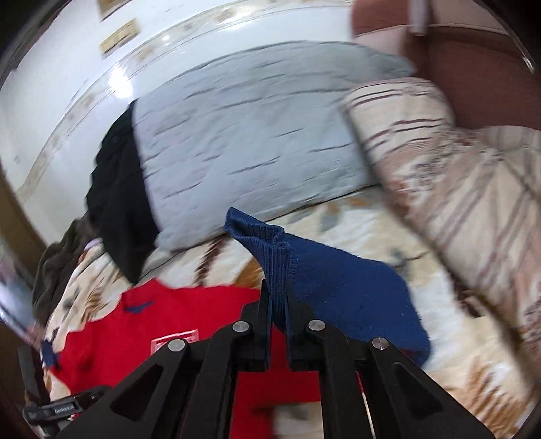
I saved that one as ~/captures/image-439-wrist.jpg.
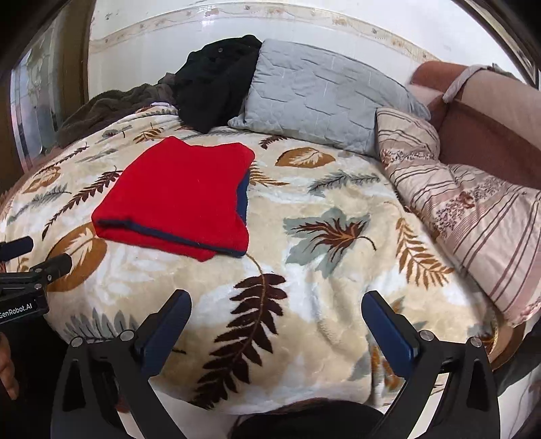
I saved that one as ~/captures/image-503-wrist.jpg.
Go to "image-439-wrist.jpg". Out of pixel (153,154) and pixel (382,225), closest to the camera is pixel (382,225).
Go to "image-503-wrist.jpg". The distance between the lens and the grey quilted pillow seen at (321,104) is 53.4 centimeters.
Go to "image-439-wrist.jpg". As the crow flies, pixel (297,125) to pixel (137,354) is 45.9 centimeters.
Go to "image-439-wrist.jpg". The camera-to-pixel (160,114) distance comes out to 31.6 centimeters.
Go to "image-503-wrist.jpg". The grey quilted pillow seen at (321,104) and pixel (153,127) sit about 55.7 centimeters from each other.
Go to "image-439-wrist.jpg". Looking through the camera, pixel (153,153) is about 33.3 centimeters away.
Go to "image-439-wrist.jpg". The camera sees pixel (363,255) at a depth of 25.8 centimeters.
